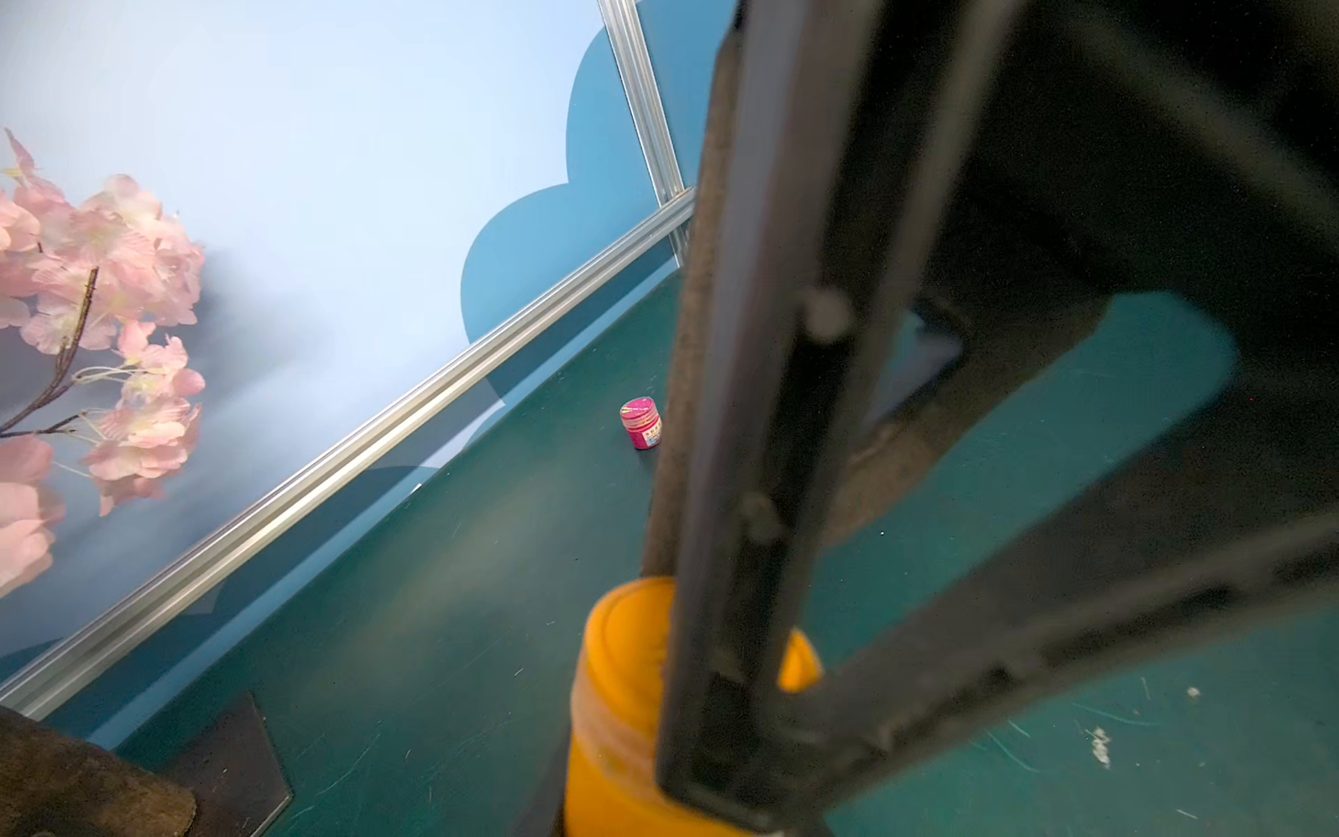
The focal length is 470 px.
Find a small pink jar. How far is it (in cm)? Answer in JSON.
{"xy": [639, 413], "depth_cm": 41.1}
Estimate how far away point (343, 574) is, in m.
0.43
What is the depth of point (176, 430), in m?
0.29
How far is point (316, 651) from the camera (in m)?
0.37
